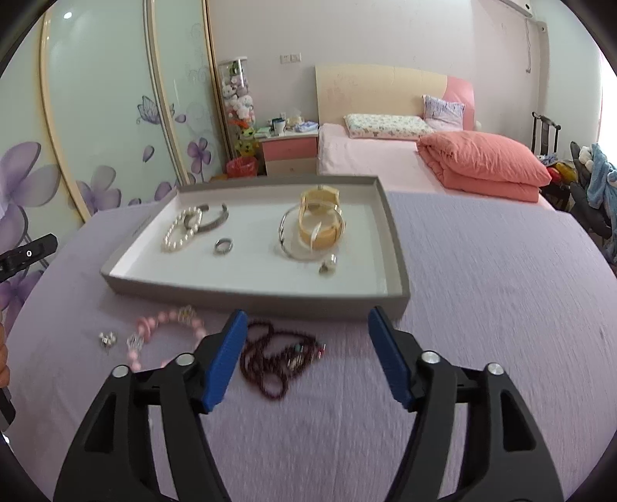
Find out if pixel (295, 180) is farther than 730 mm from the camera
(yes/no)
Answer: No.
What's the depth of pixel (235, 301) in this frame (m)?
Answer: 0.181 m.
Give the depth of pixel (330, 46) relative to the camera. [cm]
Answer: 144.9 cm.
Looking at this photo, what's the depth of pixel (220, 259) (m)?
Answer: 0.255 m.
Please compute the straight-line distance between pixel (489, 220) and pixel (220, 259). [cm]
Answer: 37.2 cm.
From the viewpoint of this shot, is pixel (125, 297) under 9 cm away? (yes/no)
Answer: No.
